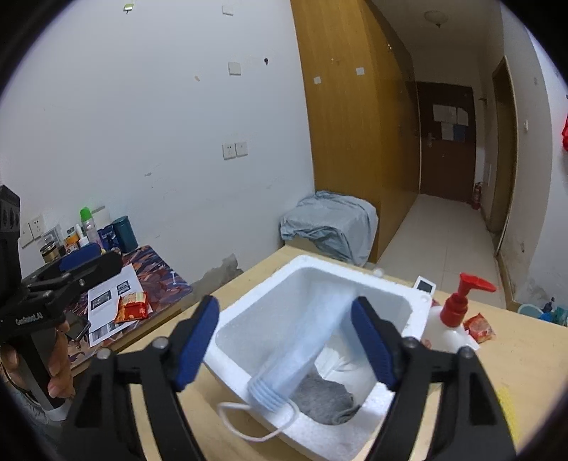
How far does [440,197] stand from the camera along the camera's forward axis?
3.088 m

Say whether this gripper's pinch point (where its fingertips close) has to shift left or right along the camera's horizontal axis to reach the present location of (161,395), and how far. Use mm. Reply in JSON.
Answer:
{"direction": "left", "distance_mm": 40}

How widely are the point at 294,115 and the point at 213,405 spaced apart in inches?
66.52

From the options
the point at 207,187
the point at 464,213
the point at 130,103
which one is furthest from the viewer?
the point at 464,213

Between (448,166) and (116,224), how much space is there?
4.206 metres

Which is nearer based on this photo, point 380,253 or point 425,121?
point 380,253

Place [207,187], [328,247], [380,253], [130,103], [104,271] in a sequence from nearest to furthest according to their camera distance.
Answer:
[104,271], [130,103], [207,187], [328,247], [380,253]

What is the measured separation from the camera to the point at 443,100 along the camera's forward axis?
2.268m

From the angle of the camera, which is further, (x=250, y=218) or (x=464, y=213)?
(x=464, y=213)

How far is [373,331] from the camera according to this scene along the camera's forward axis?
0.272ft

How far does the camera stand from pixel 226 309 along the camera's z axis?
20.9 centimetres

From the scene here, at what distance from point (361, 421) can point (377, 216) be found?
159.5 centimetres

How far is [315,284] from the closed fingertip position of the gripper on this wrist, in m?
0.140

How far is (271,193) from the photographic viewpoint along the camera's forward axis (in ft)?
4.779

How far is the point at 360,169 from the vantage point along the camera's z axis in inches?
58.40

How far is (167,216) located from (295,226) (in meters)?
0.828

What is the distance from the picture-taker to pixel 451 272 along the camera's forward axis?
1459 mm

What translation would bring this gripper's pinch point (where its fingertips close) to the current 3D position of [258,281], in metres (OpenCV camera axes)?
(-0.064, 0.060, 0.385)

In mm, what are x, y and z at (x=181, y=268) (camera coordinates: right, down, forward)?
(-555, 148, 1069)

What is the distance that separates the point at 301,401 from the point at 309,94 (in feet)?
6.055

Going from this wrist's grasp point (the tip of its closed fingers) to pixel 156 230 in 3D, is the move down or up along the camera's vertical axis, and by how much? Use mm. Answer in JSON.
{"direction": "up", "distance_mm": 89}

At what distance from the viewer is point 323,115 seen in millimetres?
1461

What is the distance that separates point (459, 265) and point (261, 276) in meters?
1.923

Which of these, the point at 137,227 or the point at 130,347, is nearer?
the point at 130,347

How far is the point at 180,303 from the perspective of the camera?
0.478 meters

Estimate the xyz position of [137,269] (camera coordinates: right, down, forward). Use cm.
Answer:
(-50.1, 9.5, 61.7)

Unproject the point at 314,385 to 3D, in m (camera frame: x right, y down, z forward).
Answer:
(0.034, 0.165, 0.208)
